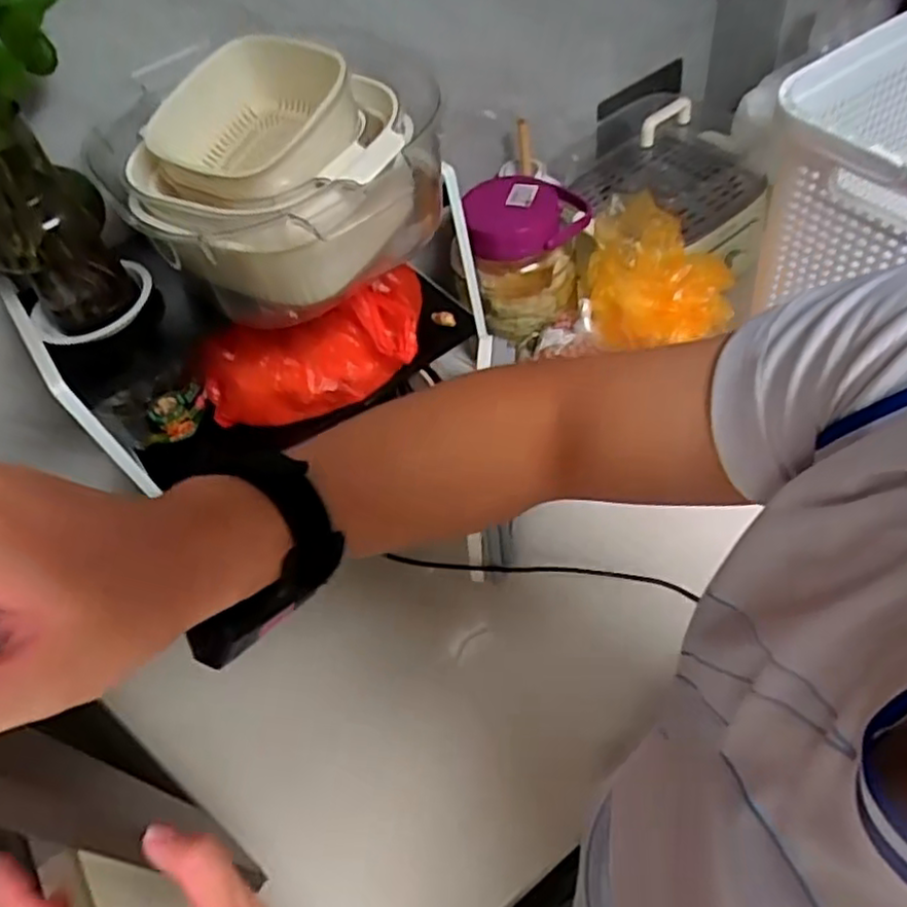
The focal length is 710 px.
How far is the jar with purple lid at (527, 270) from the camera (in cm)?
89.8
